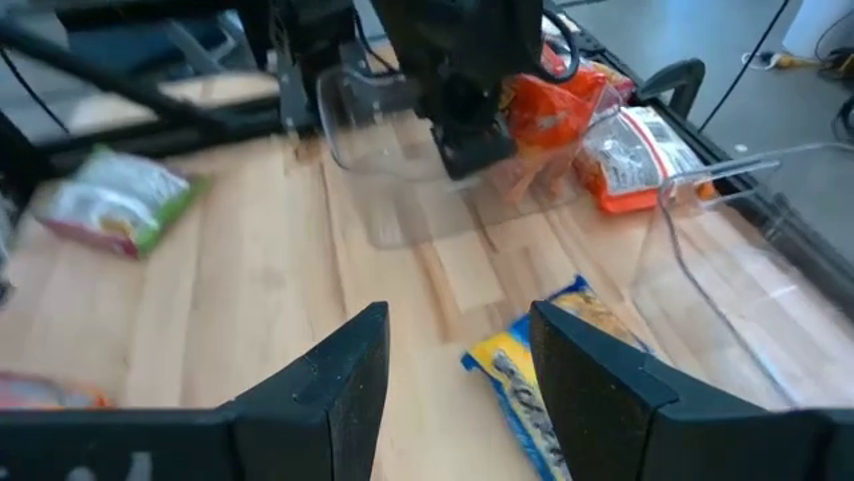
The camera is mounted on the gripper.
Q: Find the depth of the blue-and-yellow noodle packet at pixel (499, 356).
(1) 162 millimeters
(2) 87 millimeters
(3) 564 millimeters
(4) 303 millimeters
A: 4
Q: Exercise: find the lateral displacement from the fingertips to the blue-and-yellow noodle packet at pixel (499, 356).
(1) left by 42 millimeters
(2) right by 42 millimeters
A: 2
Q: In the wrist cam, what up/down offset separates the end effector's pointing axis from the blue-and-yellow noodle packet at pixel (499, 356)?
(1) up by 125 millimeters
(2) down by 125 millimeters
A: 2
